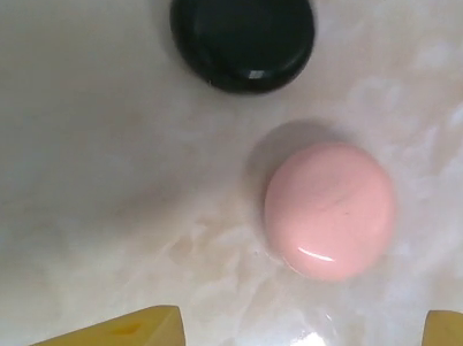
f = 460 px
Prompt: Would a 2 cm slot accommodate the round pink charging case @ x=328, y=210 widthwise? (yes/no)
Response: no

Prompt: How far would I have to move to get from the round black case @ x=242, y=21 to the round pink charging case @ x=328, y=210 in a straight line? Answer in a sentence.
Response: It comes to 6.8 cm.

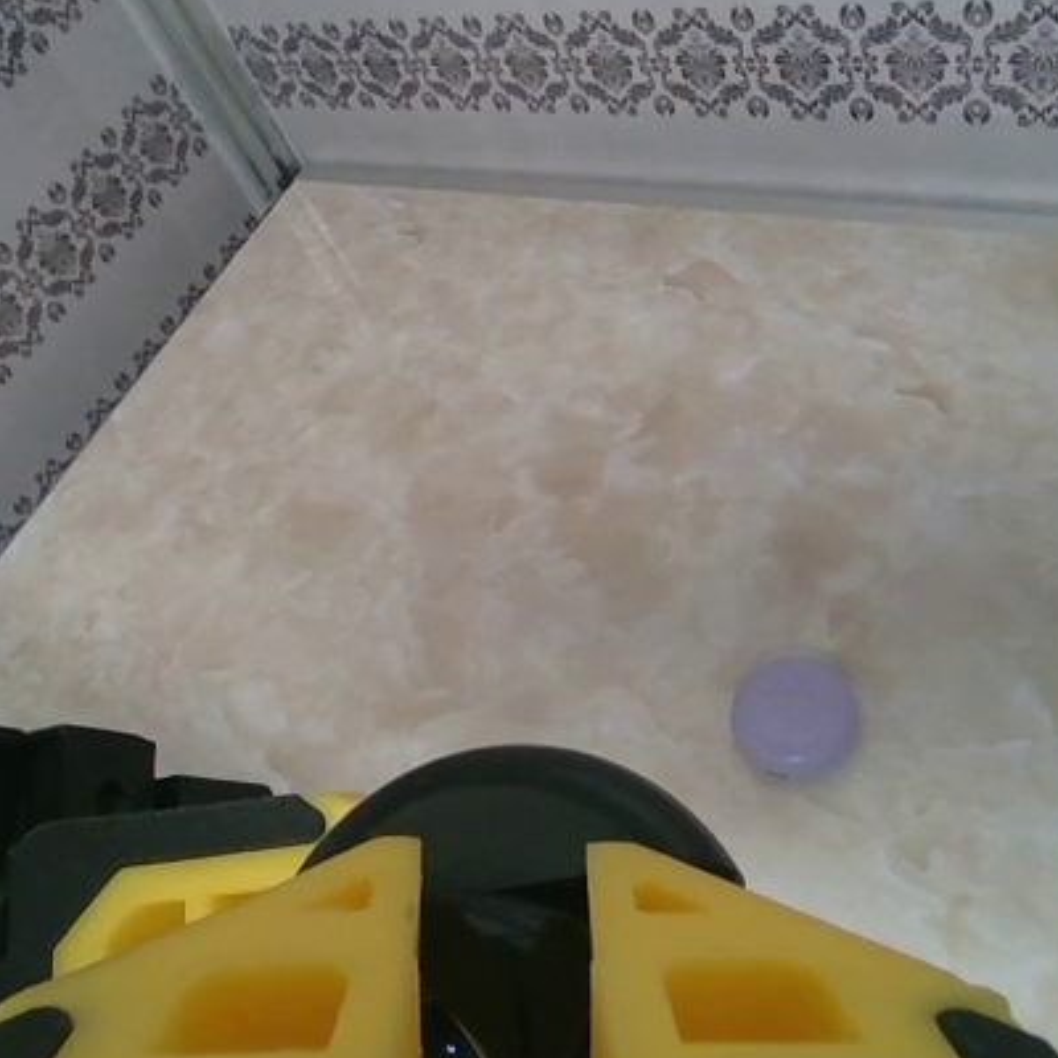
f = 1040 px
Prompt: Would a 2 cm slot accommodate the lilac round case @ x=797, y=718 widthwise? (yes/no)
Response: no

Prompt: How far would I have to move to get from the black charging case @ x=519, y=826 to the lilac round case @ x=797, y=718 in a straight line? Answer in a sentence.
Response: It comes to 33.7 cm.

